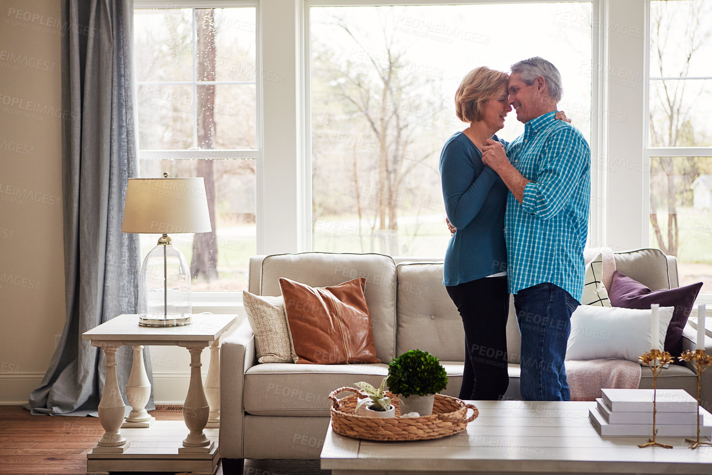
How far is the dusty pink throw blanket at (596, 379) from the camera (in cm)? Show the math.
Edges: (566, 381), (641, 376)
Actual span ≈ 31.0 cm
Span in the image = √((641 - 566)² + (381 - 376)²) = 75 px
Focal length ≈ 590 px
Depth = focal length · actual span / span in the image = 590 · 31.0 / 75 = 243.9 cm
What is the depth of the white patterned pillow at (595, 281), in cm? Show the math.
Edges: (598, 253), (608, 307)
Actual span ≈ 26.1 cm
Span in the image = √((608 - 598)² + (307 - 253)²) = 55 px
Depth = focal length · actual span / span in the image = 590 · 26.1 / 55 = 280.0 cm
